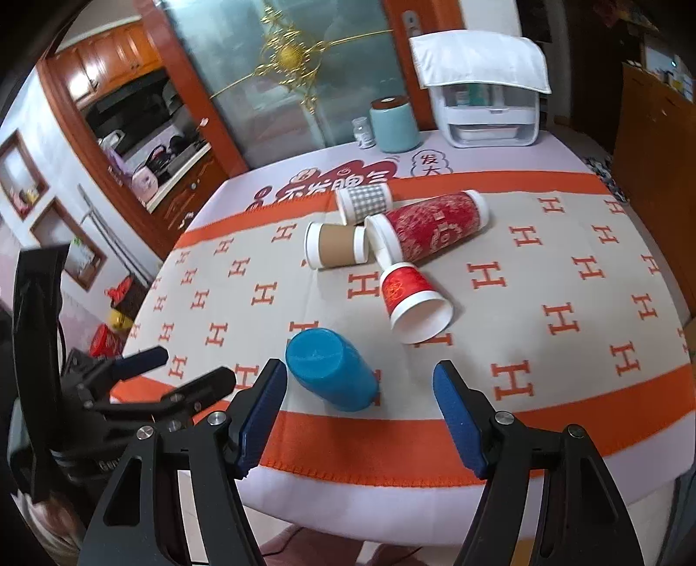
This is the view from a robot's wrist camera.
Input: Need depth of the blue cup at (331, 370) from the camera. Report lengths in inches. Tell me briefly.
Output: About 8.9 inches.
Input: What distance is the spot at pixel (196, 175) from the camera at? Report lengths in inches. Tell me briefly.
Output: Depth: 61.8 inches.
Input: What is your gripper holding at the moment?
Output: Nothing
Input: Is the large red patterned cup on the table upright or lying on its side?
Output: It is lying on its side.
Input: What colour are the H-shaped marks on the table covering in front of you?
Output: Orange-red
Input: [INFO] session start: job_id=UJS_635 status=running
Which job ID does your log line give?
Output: The job ID in the log line is UJS_635.
